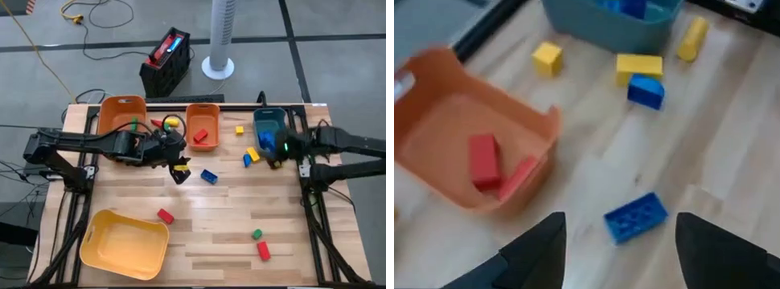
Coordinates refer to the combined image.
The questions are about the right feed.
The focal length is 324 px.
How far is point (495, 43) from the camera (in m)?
0.484
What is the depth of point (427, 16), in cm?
169.7
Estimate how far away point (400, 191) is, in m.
0.387
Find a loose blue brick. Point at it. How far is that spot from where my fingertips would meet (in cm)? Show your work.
Where the fingertips would meet: pixel (620, 231), depth ≈ 11.0 cm
Loose blue brick: pixel (636, 217), depth ≈ 35.7 cm
Forward = object depth - fingertip depth = 35.7 - 11.0 = 24.7 cm
Right of the fingertips ≈ 4.1 cm
Down from the fingertips ≈ 2.8 cm
Distance = √(forward² + right² + down²) = √(24.7² + 4.1² + 2.8²) = 25.2 cm
